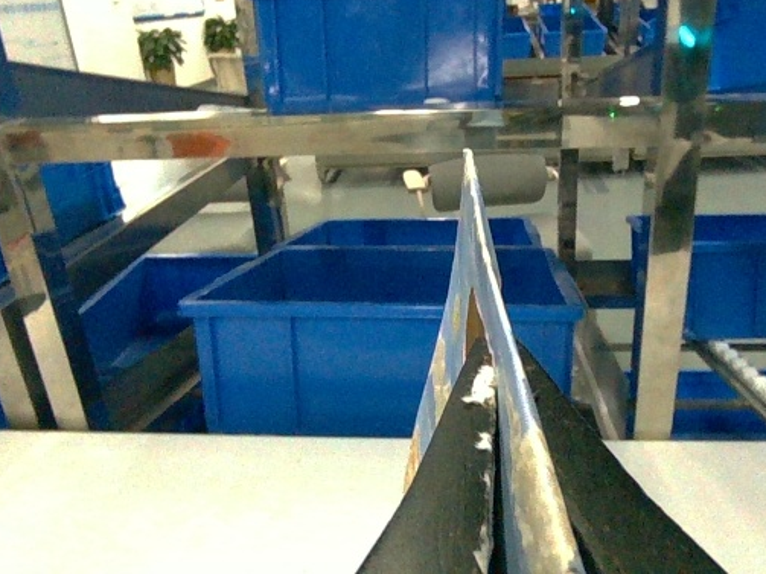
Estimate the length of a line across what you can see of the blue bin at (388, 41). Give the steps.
Real size ≈ 32.0 cm
Edges: (261, 50), (500, 34)
Apparent size = √((500 - 261)² + (50 - 34)²) = 240 px
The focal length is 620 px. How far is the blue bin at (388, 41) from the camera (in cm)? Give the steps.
Distance = focal length · real size / apparent size = 620 · 32.0 / 240 = 82.7 cm
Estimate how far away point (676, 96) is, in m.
0.506
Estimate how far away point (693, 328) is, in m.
1.031
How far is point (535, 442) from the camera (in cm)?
7.3
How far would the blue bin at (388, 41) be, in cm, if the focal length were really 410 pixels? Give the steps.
Distance = focal length · real size / apparent size = 410 · 32.0 / 240 = 54.7 cm
